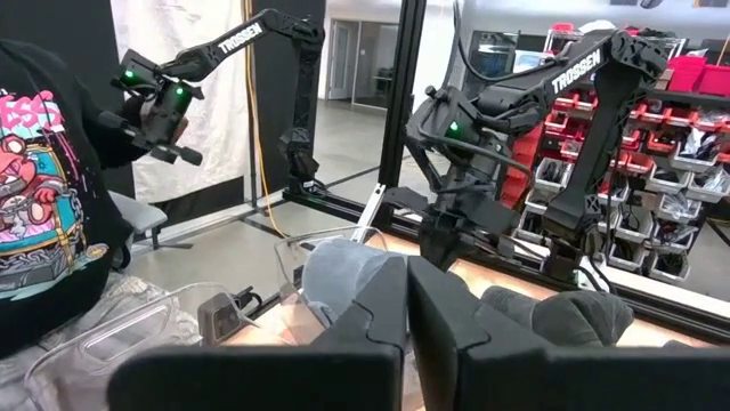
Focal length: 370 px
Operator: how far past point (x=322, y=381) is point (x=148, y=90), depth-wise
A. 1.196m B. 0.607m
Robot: B. 0.607m
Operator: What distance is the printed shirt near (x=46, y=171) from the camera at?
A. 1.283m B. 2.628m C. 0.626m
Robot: C. 0.626m
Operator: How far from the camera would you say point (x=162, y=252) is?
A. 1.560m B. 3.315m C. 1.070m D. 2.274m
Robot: D. 2.274m
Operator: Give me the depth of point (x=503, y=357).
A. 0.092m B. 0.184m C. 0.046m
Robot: C. 0.046m
